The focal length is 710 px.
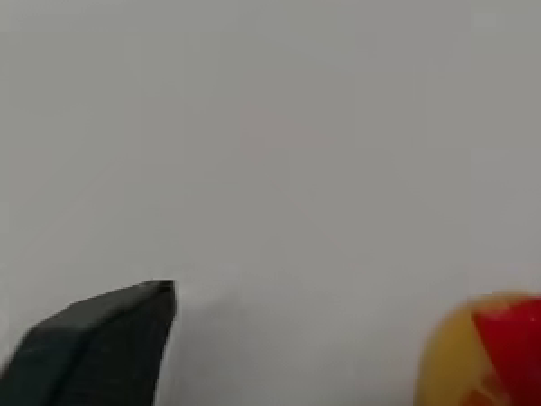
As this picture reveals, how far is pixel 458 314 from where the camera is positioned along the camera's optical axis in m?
0.098

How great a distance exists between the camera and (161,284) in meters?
0.093

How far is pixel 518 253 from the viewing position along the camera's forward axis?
0.357 ft

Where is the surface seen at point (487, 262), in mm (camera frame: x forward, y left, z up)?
(109, -34, -9)

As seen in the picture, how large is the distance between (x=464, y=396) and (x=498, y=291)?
0.024 m

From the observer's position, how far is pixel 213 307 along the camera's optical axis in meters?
0.110

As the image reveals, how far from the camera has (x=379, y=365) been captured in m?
0.102

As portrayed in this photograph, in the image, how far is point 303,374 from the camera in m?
0.102

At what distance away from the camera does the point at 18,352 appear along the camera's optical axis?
0.074 m

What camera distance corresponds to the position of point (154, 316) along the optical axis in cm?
9.1

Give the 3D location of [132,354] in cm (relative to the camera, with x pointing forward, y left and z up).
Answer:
(8.6, 1.6, -1.8)

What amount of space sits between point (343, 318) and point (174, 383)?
27 millimetres

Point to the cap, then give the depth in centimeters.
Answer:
(522, 403), 8.3 centimeters

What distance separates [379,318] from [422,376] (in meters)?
0.014
